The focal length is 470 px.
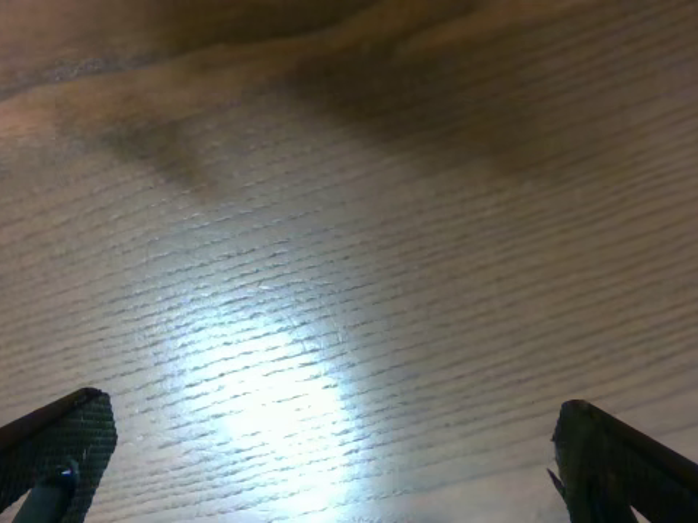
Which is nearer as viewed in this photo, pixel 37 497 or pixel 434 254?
pixel 37 497

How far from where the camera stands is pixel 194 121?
0.464ft

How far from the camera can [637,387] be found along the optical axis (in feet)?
0.604

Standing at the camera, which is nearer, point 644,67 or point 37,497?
point 37,497

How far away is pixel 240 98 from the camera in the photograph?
0.141 meters

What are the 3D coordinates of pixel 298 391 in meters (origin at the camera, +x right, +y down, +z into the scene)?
(-0.018, 0.047, 0.172)

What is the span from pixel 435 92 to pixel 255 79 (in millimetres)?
55

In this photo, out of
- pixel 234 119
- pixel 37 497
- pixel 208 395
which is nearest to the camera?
pixel 37 497

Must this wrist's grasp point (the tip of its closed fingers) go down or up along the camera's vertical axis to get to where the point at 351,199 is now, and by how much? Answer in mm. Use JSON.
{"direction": "up", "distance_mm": 54}

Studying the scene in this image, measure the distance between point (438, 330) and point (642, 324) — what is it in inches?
2.98

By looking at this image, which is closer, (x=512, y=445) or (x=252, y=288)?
(x=252, y=288)

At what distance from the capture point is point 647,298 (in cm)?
17.3

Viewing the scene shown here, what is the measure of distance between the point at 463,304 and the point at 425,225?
3.2cm

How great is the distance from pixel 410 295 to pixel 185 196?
3.22 inches

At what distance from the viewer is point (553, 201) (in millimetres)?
159

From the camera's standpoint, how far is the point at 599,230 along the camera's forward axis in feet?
0.537

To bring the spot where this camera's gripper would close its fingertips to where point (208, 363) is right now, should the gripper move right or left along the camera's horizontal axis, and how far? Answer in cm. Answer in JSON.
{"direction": "left", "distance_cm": 4.6}

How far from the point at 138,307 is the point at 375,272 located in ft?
0.266

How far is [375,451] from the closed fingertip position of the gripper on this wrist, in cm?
9.6

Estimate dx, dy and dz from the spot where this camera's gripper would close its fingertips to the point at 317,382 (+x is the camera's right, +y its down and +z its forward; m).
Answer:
(-0.007, 0.010, 0.076)

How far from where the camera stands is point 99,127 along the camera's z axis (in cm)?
13.9

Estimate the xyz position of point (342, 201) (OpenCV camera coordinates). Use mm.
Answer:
(-2, -20, 153)

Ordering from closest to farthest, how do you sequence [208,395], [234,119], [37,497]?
[37,497] < [234,119] < [208,395]

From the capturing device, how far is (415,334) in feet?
0.555

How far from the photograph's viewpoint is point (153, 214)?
5.85 inches

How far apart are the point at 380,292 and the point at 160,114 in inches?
3.56

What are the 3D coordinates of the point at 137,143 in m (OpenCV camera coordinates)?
(-0.065, -0.036, 0.142)
